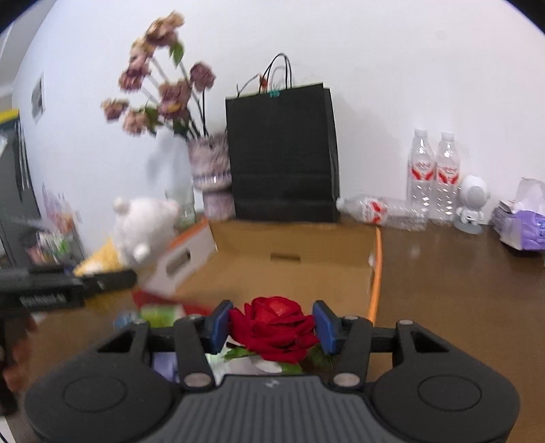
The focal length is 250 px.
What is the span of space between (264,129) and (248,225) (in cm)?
24.2

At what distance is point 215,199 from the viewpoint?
2.253 feet

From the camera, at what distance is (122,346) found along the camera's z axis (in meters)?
0.074

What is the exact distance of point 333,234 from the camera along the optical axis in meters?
0.418

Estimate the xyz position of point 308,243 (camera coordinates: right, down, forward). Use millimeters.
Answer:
(60, -4, 445)

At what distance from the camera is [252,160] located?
0.585 meters

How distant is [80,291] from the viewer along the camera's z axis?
0.131 metres

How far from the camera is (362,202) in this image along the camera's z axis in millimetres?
561

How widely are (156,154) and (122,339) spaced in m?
0.934

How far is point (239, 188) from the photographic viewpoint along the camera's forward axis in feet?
2.064

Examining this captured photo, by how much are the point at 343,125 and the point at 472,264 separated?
1.449 feet

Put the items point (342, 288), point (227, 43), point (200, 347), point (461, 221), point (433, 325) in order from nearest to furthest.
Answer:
point (200, 347) < point (433, 325) < point (342, 288) < point (461, 221) < point (227, 43)

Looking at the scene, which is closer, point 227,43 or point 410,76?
point 410,76

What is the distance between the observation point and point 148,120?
1.800ft

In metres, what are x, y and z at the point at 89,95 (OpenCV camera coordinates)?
(-0.899, -0.732, 0.818)

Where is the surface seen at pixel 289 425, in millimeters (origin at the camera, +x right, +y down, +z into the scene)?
(3, 36, 41)

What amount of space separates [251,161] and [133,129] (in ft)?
1.060

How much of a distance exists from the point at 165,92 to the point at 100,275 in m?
0.497

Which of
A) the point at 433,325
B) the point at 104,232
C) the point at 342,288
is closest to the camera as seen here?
the point at 433,325

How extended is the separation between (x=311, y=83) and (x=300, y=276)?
48.4cm

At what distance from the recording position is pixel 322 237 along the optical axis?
1.402 feet

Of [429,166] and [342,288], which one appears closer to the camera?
[342,288]

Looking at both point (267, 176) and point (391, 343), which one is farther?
point (267, 176)
